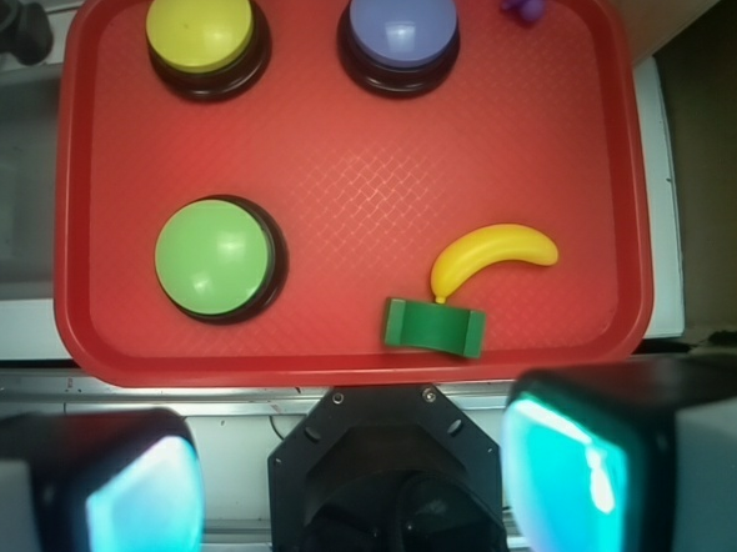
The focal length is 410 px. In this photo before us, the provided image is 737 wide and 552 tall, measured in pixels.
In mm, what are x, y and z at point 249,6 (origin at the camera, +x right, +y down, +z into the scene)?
(-76, -173, 255)

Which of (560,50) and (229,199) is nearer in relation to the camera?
(229,199)

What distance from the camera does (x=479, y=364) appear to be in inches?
10.67

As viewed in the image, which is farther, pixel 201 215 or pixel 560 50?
pixel 560 50

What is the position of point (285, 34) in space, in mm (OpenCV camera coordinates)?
(-59, -173, 288)

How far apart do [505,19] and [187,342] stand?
1.077 feet

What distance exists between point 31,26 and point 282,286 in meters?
0.260

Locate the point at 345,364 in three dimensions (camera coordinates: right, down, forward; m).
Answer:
(-0.015, 0.057, 0.268)

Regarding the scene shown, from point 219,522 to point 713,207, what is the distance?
40.5 centimetres

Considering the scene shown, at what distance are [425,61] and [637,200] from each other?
0.581 feet

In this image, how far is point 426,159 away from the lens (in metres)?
0.290

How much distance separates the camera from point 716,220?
0.275 metres

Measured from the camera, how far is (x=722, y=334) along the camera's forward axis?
10.77 inches

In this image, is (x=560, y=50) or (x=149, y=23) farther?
(x=560, y=50)

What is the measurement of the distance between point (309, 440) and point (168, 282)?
0.130m

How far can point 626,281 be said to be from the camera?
291 mm

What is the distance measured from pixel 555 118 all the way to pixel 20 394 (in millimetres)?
427

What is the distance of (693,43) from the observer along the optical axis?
0.274 meters

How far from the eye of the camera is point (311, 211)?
282 mm

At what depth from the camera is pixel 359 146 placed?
0.287m

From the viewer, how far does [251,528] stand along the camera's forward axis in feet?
0.869
